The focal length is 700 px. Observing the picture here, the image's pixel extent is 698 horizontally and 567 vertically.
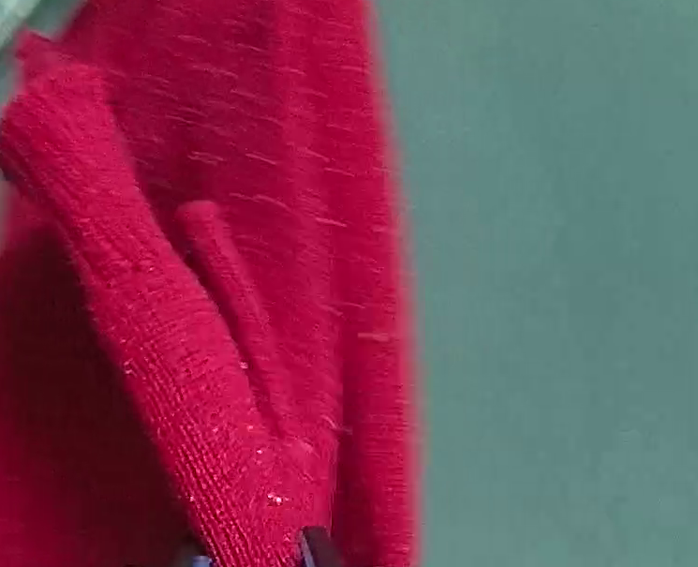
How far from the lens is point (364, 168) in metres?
0.193

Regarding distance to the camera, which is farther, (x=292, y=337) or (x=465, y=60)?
(x=465, y=60)

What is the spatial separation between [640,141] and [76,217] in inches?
5.16

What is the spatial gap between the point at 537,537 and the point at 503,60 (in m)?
0.133

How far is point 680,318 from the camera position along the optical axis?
0.141 m

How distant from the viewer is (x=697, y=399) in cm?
13.2

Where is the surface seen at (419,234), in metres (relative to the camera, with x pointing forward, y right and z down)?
(0.197, 0.020, -0.014)

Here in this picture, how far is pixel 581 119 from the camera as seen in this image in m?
0.174

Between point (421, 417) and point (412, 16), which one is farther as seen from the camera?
point (412, 16)

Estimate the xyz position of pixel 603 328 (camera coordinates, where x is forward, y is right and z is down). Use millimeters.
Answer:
(152, 58, 9)

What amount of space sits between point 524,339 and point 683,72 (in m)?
0.081

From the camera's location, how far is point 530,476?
15.0 centimetres

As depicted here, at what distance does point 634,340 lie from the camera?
0.146 meters

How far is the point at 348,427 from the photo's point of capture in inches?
6.42

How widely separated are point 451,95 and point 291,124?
0.162 feet

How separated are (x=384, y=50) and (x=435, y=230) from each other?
0.078 metres

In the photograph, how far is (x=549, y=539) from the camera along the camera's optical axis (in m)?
0.142

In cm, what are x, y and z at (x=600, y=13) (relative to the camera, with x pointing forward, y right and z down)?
(18.0, 7.2, -7.8)

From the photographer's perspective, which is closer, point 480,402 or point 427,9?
point 480,402

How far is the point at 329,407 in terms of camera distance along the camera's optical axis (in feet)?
0.527

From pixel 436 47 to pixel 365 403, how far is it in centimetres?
12.0
